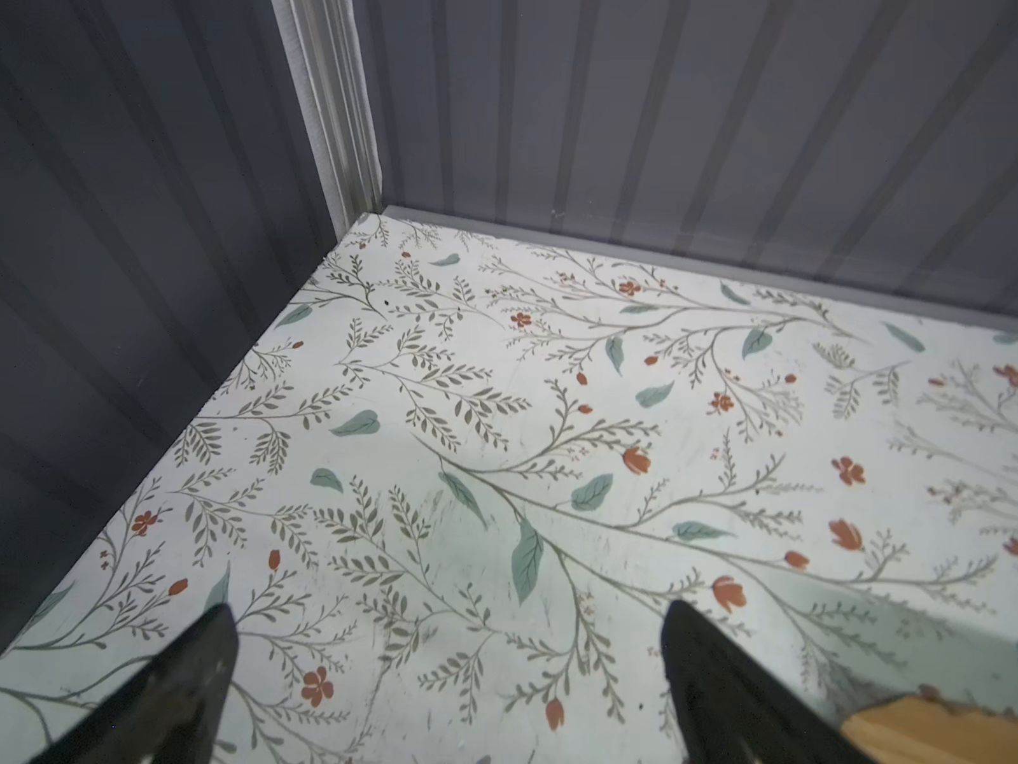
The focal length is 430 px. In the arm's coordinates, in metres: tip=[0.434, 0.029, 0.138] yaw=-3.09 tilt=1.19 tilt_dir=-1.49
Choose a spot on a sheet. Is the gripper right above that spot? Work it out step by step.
Sheet: pixel (516, 441)
Going straight down, the gripper lands at: (463, 710)
Error right in the picture ≈ 0.039 m
Error up in the picture ≈ 0.126 m
Picture right, in the arm's axes = (cos(yaw), sin(yaw)) = (cos(-3.09), sin(-3.09)) = (-0.999, -0.052)
Picture up, in the arm's axes = (-sin(yaw), cos(yaw)) = (0.052, -0.999)
Move = error right × picture right + error up × picture up = 0.039 × (-0.999, -0.052) + 0.126 × (0.052, -0.999) = (-0.032, -0.128) m
New position = tip + move = (0.434, 0.029) + (-0.032, -0.128) = (0.402, -0.099) m
Length of the move = √((-0.032)² + (-0.128)²) = 0.132 m
Lined up (within 0.02 m)? 0.132 ≥ 0.02, so no
